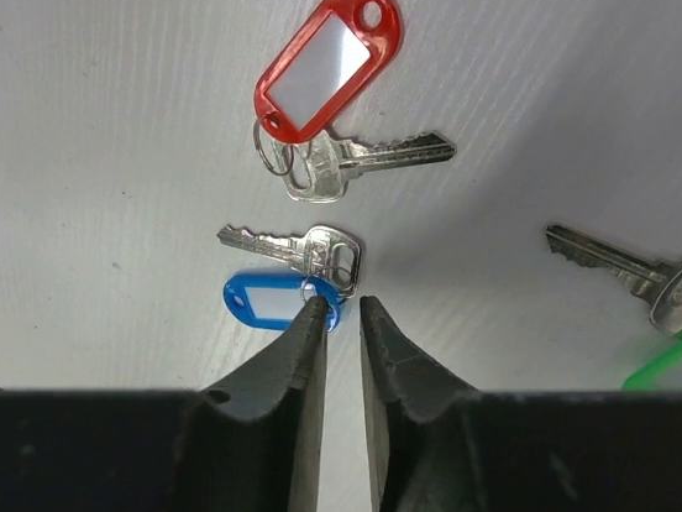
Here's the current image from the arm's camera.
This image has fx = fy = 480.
If the image is turned a quarter turn counterclockwise, does the green-tagged key at (680, 291) end up higher or lower than the red-tagged key at (351, 37)? Higher
In the camera image, which way should you move to go from the blue-tagged key at (266, 301) toward the green-tagged key at (680, 291), right or left? Right
